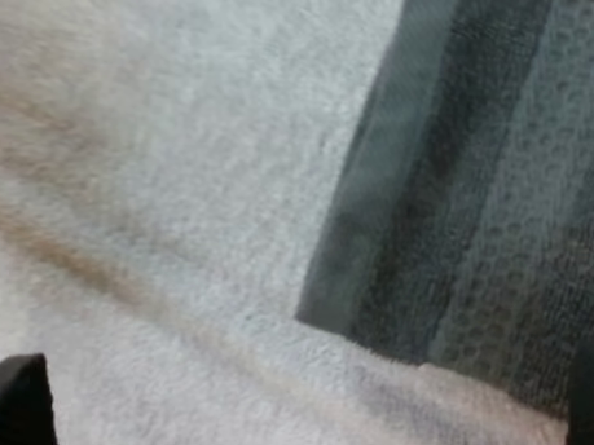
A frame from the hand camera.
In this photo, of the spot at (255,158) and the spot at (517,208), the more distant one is the spot at (255,158).
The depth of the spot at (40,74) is 429 millimeters.
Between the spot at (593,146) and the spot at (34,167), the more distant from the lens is the spot at (34,167).
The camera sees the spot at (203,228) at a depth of 370 millimeters.
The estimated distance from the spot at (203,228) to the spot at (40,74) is 141 millimeters.
